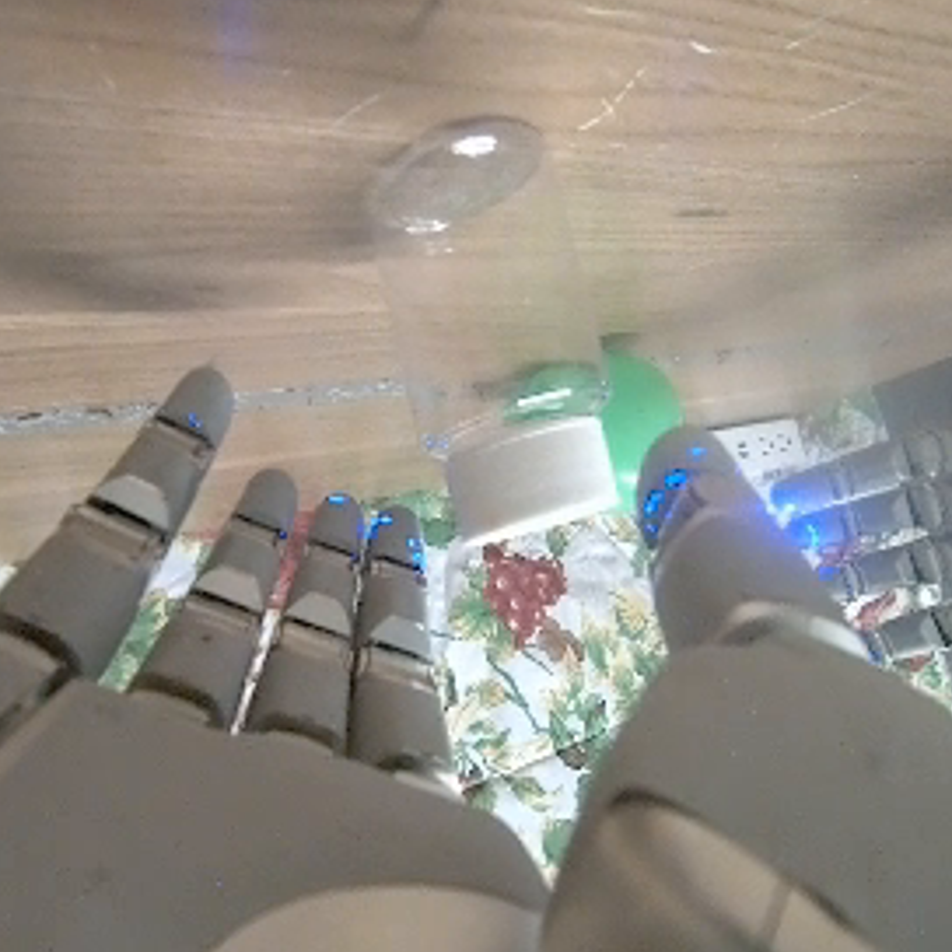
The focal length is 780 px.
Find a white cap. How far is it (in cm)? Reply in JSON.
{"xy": [526, 470], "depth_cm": 16.2}
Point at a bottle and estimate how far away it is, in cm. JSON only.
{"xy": [498, 337], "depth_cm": 16.5}
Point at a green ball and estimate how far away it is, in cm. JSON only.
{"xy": [645, 400], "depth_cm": 33.5}
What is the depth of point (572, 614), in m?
0.685
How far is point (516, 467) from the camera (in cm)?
16.2
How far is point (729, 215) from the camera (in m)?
0.247
